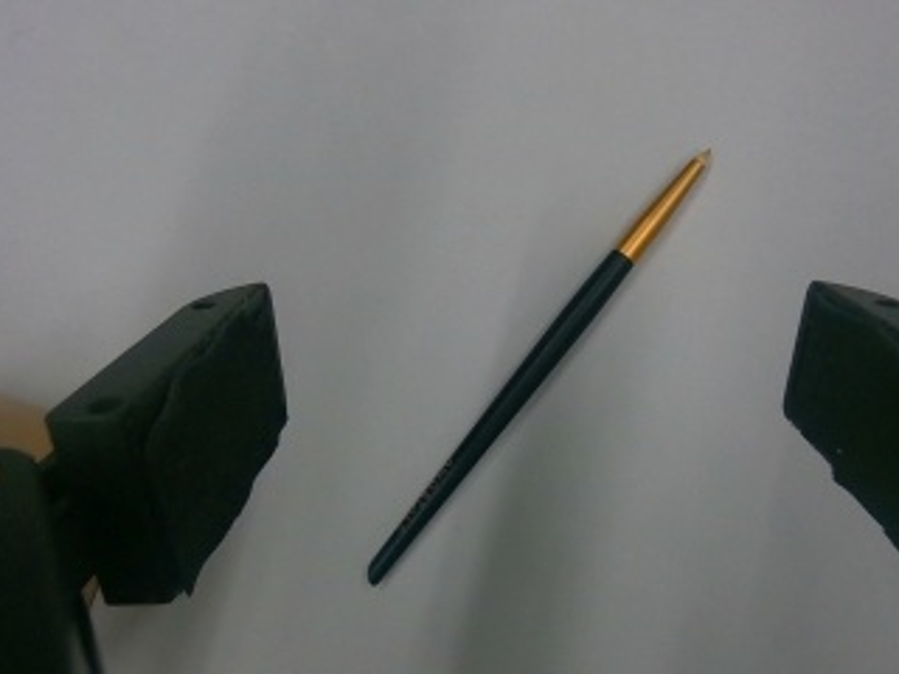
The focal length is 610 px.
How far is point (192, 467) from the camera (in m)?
0.071
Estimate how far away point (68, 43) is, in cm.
18.6
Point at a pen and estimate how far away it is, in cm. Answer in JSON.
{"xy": [588, 301], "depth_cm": 17.0}
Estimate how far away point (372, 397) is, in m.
0.172
